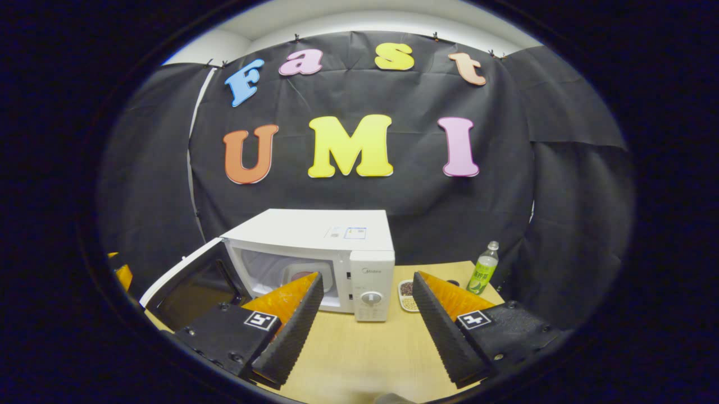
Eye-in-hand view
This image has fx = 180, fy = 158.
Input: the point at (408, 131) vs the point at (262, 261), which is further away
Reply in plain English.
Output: Between the point at (408, 131) and the point at (262, 261), the more distant from the lens is the point at (408, 131).
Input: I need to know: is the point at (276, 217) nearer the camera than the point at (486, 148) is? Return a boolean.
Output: True
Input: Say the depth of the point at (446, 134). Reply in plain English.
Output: The z-distance from the camera to the point at (446, 134) is 24.5 inches.
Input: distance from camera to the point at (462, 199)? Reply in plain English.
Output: From the look of it, the point at (462, 199) is 26.3 inches from the camera.
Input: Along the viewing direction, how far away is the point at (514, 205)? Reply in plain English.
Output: The point at (514, 205) lies at roughly 24.8 inches from the camera.
